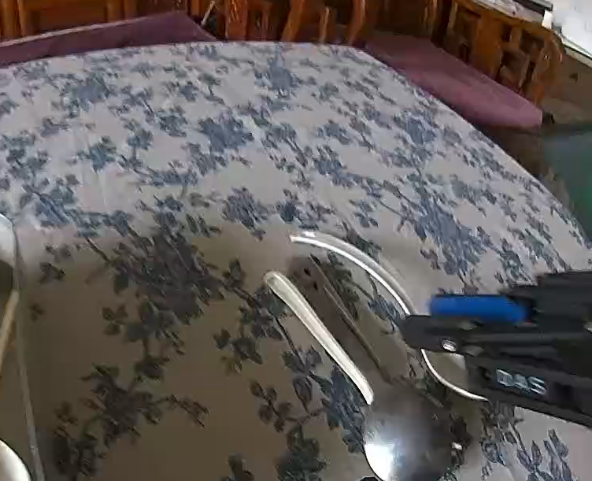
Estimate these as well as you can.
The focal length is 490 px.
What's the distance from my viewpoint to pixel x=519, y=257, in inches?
approx. 15.5 in

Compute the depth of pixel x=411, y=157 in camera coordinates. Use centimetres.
approx. 48.3 cm

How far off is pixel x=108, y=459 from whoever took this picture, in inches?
approx. 7.3 in

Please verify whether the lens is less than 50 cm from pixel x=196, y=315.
yes

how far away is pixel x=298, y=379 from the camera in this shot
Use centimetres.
approx. 24.5 cm

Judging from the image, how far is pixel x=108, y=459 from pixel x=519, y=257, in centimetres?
approx. 35.8 cm

